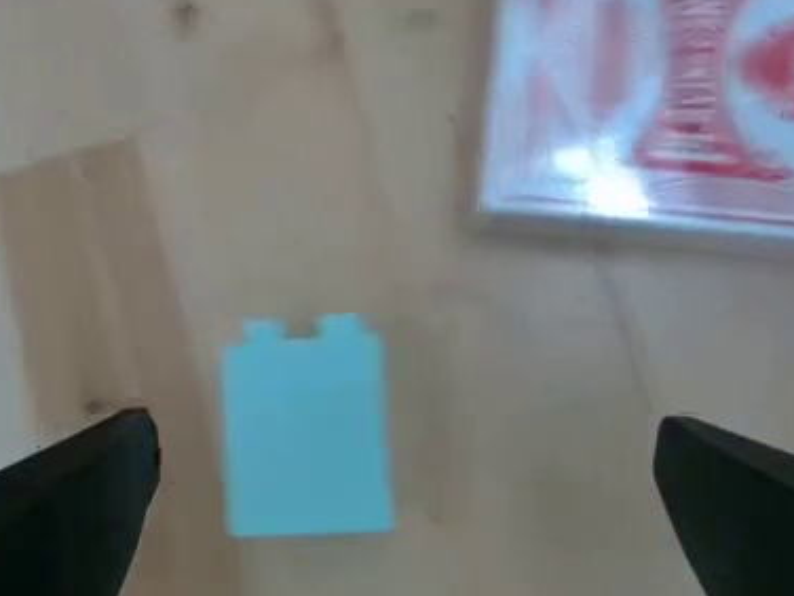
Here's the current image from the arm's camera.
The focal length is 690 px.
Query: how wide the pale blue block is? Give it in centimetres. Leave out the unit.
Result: 3.3
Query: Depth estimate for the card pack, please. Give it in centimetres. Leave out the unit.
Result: 12.9
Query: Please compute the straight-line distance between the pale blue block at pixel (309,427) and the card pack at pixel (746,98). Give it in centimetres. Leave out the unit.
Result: 10.5
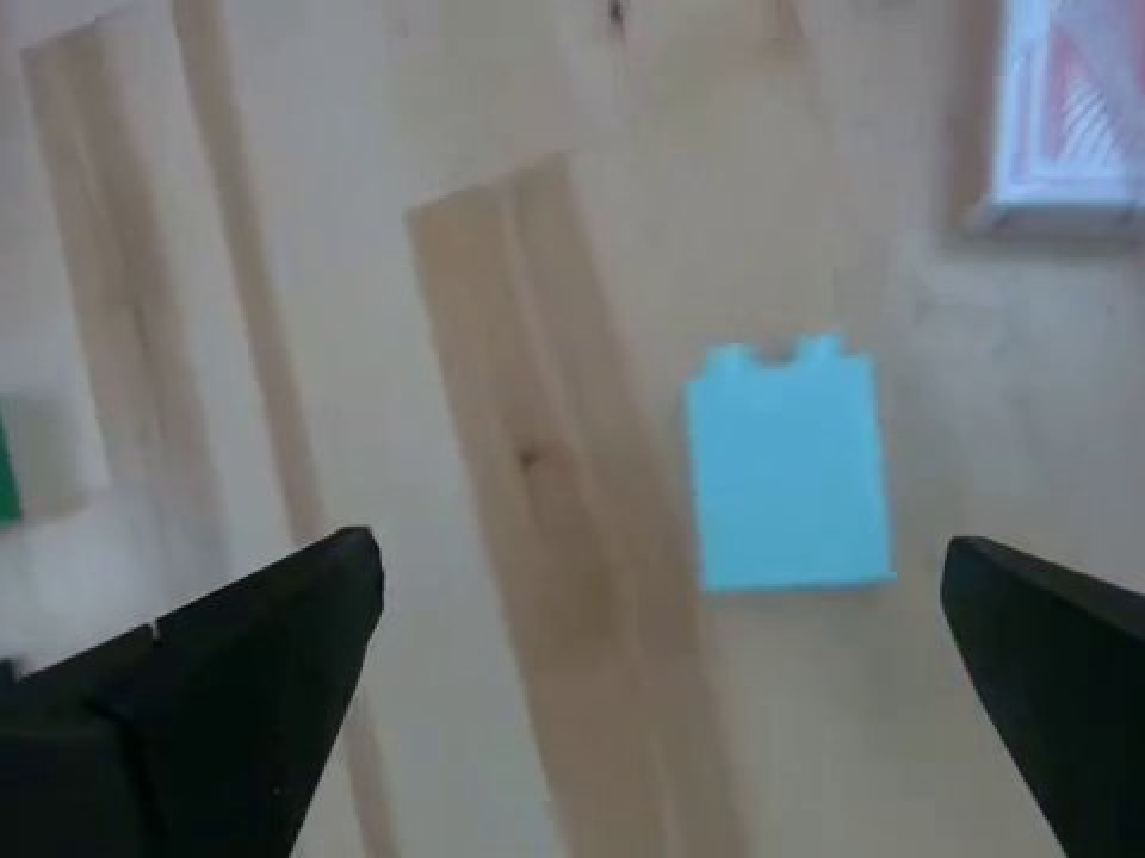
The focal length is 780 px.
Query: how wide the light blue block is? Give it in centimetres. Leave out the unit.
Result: 3.3
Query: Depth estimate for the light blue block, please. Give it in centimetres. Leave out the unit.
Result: 13.6
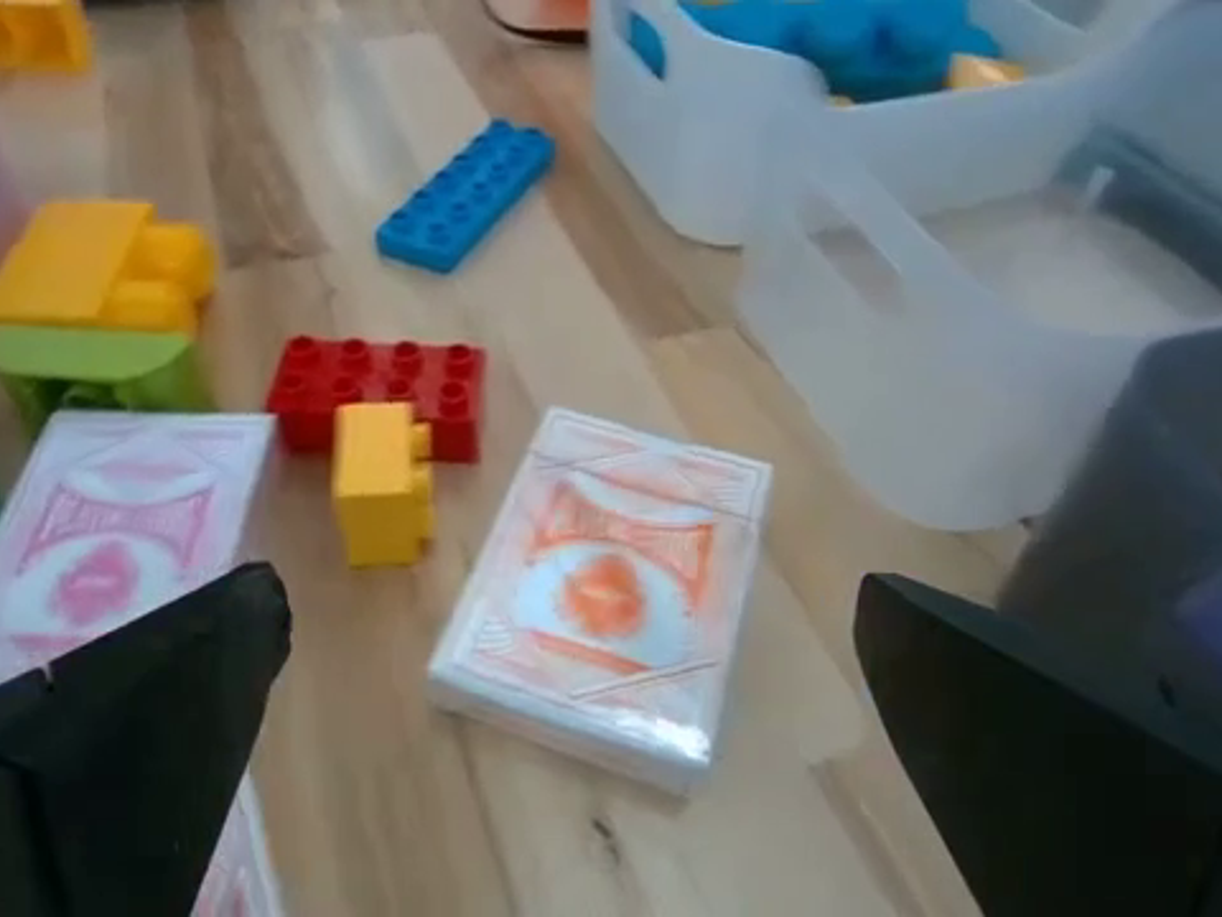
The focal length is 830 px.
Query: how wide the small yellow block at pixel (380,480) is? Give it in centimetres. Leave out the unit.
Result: 2.5
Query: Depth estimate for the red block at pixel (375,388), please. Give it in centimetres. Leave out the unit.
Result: 24.8
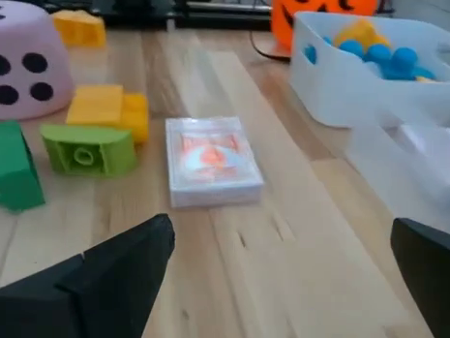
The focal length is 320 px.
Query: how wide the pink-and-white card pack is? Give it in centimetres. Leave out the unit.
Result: 6.5
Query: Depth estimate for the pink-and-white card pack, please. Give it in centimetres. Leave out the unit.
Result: 24.1
